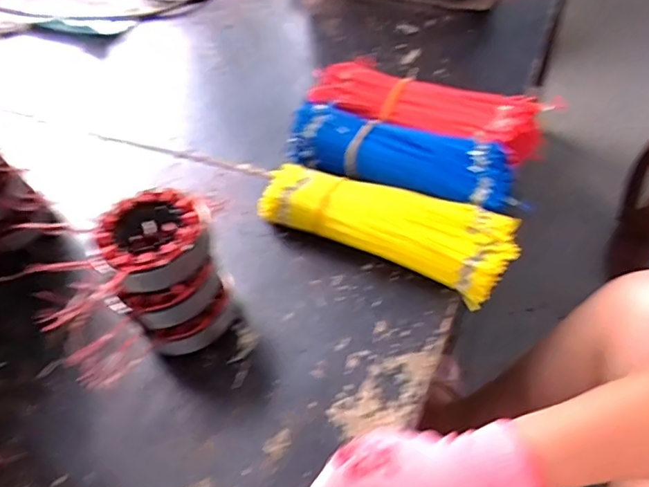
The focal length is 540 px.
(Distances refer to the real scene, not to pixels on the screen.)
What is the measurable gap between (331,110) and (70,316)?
1.156 feet

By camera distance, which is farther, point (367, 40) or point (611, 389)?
point (367, 40)

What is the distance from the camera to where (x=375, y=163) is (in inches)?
21.81

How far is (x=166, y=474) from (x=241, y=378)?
93 millimetres

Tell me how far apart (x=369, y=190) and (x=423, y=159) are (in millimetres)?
63

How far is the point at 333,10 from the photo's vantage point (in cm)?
83.8

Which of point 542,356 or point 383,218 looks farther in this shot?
point 542,356

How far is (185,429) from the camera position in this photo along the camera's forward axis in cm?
43.5

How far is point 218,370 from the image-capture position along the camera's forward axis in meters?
0.466

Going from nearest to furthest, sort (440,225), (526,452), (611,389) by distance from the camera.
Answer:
(526,452), (611,389), (440,225)

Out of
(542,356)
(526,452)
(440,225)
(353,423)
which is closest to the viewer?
(526,452)

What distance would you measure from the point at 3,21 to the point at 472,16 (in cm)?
72.9

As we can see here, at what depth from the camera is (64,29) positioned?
86.4cm

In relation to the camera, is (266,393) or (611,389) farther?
(266,393)

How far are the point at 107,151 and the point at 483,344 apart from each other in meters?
0.768

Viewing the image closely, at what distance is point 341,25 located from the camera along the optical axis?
82.2 centimetres

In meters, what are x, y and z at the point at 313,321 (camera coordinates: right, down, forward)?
(-0.009, 0.071, 0.486)

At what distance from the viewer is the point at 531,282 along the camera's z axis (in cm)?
112.4

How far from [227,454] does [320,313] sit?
14.3cm

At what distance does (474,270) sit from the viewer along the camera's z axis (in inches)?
18.31

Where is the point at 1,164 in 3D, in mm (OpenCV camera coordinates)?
(-314, -75, 553)

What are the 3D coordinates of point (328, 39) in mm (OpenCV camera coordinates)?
(8, -301, 816)

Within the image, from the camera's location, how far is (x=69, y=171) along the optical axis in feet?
2.168
